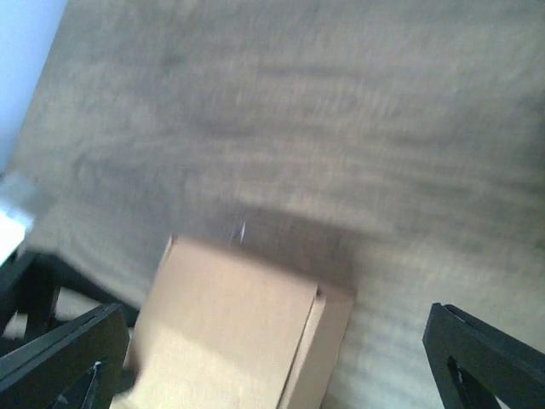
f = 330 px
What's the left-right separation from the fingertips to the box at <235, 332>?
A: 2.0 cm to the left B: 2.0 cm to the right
A
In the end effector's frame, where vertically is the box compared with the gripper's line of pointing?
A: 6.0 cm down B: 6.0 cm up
A
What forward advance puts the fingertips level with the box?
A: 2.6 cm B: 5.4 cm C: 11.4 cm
B
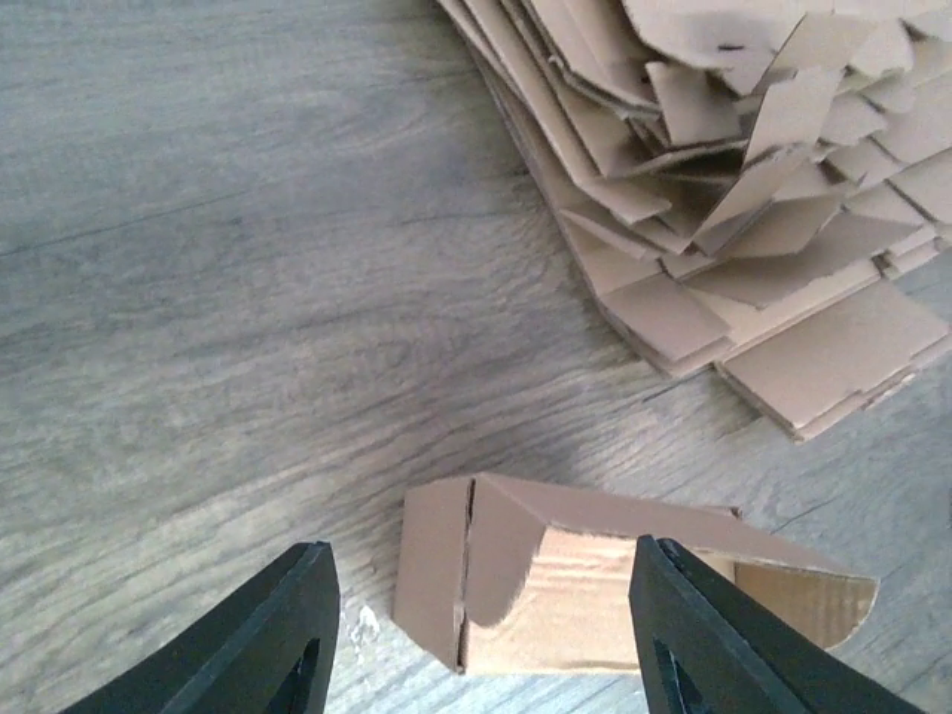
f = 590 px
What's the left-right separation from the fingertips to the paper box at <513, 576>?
0.8 cm to the right.
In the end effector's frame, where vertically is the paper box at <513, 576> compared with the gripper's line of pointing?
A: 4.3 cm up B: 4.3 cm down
B
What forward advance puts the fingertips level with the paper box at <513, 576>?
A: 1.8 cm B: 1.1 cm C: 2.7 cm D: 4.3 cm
D
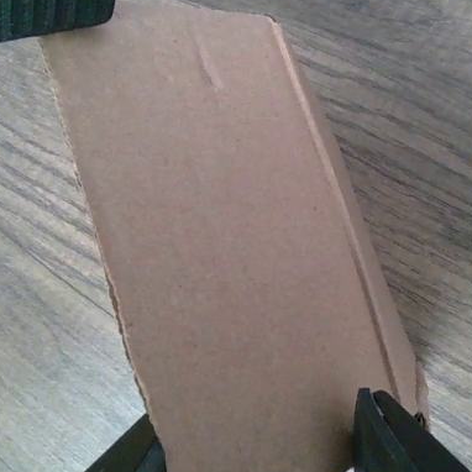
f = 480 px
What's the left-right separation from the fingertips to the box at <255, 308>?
0.4 cm to the left.
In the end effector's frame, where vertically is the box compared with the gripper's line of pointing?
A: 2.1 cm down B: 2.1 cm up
B
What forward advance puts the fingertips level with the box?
0.8 cm.
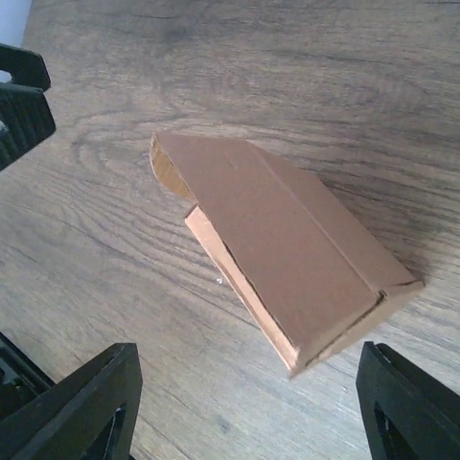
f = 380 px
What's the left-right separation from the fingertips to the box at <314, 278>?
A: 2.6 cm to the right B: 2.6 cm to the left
A
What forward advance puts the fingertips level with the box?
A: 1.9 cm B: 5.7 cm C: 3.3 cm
B
